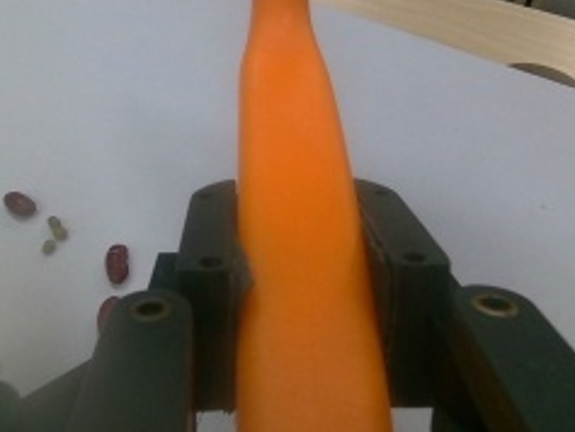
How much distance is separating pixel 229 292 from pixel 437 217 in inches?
5.83

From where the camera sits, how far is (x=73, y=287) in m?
0.18

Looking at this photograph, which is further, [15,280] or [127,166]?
[127,166]

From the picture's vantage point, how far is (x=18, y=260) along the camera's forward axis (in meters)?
0.19

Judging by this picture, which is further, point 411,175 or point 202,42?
point 202,42

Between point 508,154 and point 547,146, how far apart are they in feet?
0.06

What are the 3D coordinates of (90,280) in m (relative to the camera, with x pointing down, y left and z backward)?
(0.023, 0.070, -0.182)

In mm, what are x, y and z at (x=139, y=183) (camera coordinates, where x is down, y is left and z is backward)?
(-14, 61, -212)

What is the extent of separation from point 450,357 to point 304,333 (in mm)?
19

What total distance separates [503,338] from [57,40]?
27.9 centimetres

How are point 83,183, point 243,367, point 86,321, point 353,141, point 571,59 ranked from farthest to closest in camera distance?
point 571,59, point 353,141, point 83,183, point 86,321, point 243,367

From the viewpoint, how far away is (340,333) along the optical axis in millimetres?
75

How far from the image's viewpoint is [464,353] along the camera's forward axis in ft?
0.22

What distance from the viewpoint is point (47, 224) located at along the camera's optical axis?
19.6 centimetres

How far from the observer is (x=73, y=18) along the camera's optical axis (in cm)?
28.5

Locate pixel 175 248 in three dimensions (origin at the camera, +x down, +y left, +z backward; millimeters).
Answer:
(12, 41, -192)

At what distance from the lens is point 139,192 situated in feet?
0.68

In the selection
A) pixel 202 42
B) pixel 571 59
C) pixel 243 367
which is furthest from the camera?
pixel 571 59

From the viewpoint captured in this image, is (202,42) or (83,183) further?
(202,42)

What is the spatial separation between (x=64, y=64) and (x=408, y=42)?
0.18 m

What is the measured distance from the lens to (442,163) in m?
0.23

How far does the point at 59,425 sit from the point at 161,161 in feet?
0.55

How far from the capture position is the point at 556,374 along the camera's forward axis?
0.06 meters
